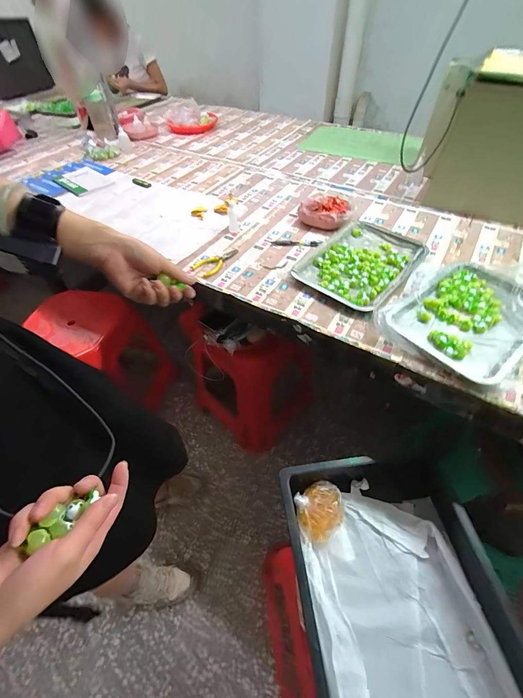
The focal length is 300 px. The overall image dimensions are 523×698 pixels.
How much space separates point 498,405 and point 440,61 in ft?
3.282

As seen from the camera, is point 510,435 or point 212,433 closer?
point 510,435

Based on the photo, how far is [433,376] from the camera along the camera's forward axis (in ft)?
1.740

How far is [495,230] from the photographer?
0.836 m

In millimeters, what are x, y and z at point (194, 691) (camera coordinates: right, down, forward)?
(-179, 912, 810)

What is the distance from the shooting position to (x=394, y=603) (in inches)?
20.86

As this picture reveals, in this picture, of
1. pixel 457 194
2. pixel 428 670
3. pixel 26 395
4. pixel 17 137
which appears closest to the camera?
pixel 26 395

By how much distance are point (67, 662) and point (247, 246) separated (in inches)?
49.74

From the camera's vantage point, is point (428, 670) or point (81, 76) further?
point (81, 76)

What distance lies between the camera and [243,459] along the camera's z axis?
3.949ft

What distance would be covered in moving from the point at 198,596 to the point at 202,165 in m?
1.524

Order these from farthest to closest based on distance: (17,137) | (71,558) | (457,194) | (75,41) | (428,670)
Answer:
(17,137) → (75,41) → (457,194) → (428,670) → (71,558)

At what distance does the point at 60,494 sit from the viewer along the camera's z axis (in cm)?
27.2

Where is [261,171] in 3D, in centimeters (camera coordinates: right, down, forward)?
(0.1, -66.9, 114.8)

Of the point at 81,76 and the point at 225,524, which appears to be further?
the point at 81,76

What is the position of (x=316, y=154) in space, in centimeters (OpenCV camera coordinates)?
(23.2, -82.4, 128.6)

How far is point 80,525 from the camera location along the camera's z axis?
10.00 inches

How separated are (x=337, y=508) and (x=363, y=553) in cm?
9.5

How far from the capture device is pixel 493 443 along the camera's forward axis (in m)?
0.720

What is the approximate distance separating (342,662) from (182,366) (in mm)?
1186

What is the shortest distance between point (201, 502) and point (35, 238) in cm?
103.3

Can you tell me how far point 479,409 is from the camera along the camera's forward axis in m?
0.518

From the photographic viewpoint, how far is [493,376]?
1.623 ft
